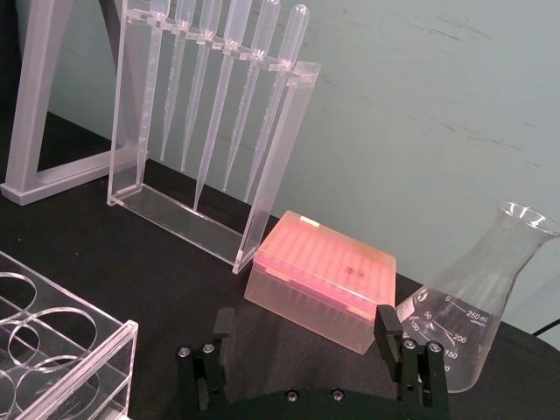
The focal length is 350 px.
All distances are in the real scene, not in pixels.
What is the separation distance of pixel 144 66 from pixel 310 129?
0.432 metres

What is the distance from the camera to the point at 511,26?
0.528 m

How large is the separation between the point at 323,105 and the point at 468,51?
254 millimetres

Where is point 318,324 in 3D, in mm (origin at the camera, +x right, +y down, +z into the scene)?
(33, 95, 289)

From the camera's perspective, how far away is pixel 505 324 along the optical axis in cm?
40.1

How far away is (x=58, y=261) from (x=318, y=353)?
0.217 m

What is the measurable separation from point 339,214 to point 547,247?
0.386 metres

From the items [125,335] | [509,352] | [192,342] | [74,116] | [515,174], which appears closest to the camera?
[125,335]

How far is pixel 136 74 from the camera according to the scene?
29.7 centimetres

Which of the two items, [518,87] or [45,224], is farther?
[518,87]

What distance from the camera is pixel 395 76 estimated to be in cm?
60.4

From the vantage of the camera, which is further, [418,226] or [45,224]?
[418,226]

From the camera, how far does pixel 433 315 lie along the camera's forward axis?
274 mm

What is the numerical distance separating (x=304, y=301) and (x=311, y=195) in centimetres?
48.5

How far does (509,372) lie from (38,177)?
485 mm

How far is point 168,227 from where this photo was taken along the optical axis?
1.120 feet

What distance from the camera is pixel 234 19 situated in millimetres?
251

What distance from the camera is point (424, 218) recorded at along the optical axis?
696 mm

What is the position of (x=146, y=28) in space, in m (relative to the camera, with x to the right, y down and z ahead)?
(-0.108, -0.149, 0.279)

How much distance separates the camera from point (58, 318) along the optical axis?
0.227 m

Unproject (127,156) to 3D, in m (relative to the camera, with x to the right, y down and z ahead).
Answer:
(-0.150, -0.054, 0.338)

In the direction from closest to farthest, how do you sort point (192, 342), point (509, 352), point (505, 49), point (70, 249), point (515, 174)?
1. point (192, 342)
2. point (70, 249)
3. point (509, 352)
4. point (505, 49)
5. point (515, 174)

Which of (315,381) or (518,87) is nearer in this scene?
(315,381)
